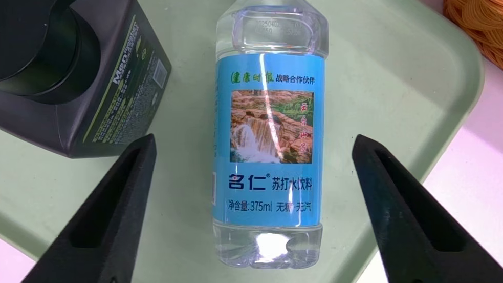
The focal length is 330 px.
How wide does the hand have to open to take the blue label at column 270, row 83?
5.4cm
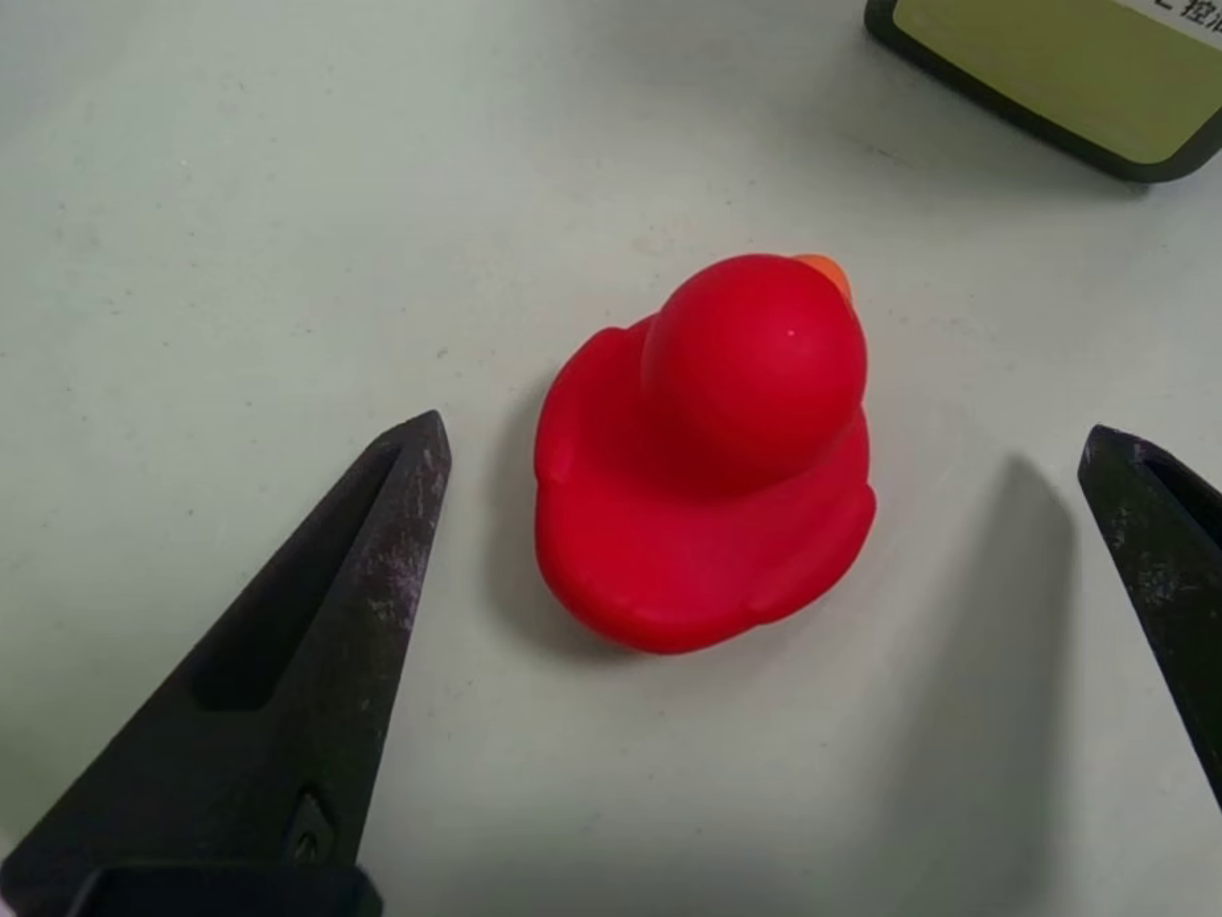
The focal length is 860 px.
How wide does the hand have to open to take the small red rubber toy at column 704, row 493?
4.3cm
